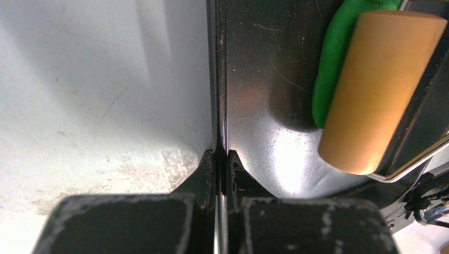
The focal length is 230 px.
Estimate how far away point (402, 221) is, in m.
0.369
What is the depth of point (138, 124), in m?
0.123
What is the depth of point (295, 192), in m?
0.215
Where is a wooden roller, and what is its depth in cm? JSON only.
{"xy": [396, 36], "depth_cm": 11.4}
